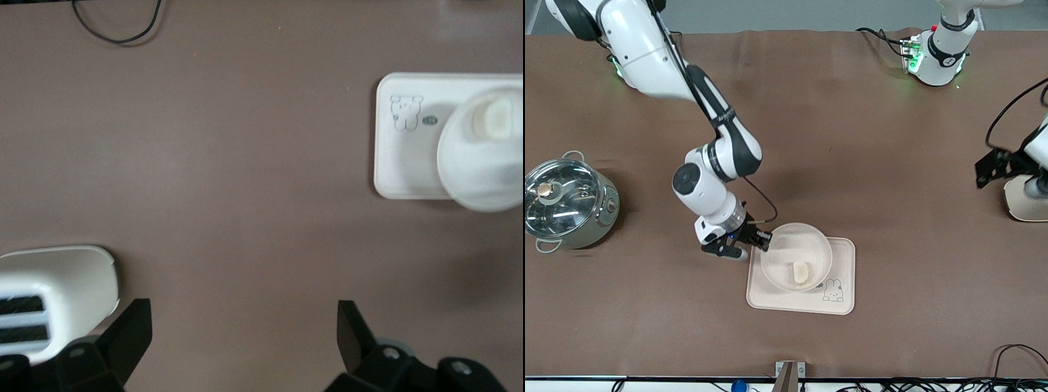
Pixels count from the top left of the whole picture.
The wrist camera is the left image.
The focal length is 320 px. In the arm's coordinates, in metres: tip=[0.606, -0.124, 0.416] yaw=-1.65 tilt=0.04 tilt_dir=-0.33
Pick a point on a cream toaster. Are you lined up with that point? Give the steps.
Cream toaster: pixel (48, 286)
Going straight down, the gripper lands at: (256, 223)
Offset right in the picture ~ -0.278 m
Offset up in the picture ~ -0.062 m
Picture right, in the arm's axes = (cos(yaw), sin(yaw)) = (cos(-1.65), sin(-1.65)) = (-0.079, -0.997)
Picture up, in the arm's axes = (-sin(yaw), cos(yaw)) = (0.997, -0.079)
Move = offset right * picture right + offset up * picture up = -0.278 * (-0.079, -0.997) + (-0.062) * (0.997, -0.079) = (-0.040, 0.282) m
New position = tip + move = (0.606, -0.124) + (-0.040, 0.282) = (0.566, 0.158) m
Distance to move = sqrt((-0.040)**2 + 0.282**2) = 0.285 m
Lined up (within 0.02 m)? 0.285 >= 0.02, so no
